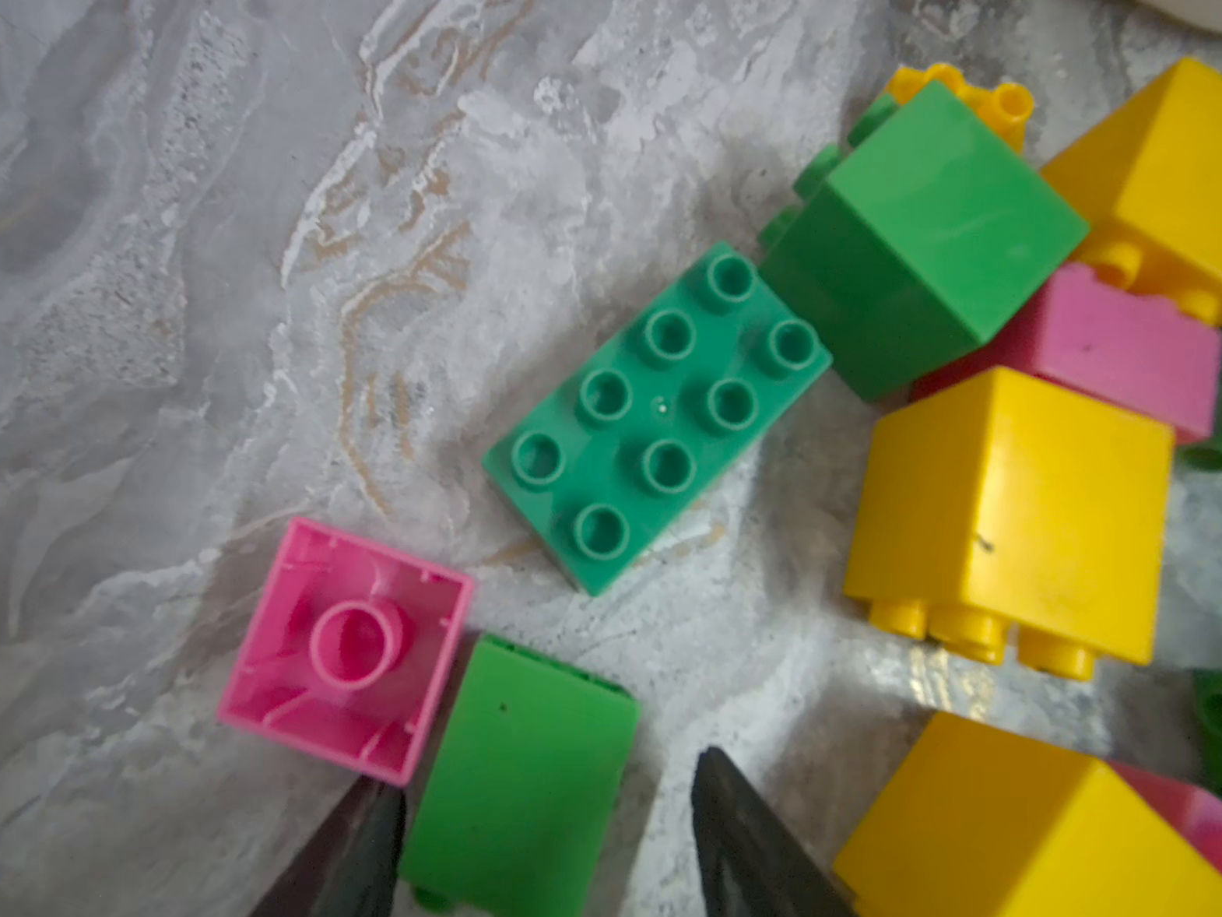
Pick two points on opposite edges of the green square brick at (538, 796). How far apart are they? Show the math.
True span ≈ 3.0 cm
Opposite edges: (432, 763), (609, 819)
Span in pixels = √((609 - 432)² + (819 - 763)²) = 186 px
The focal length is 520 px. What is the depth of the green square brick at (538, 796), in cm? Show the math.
Distance = focal length · true span / span in pixels = 520 · 3.0 / 186 = 8.4 cm
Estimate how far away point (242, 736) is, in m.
0.10
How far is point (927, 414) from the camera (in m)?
0.10
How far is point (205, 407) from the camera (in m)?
0.11
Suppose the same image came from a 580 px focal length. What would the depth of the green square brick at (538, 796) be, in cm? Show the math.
Distance = focal length · true span / span in pixels = 580 · 3.0 / 186 = 9.4 cm
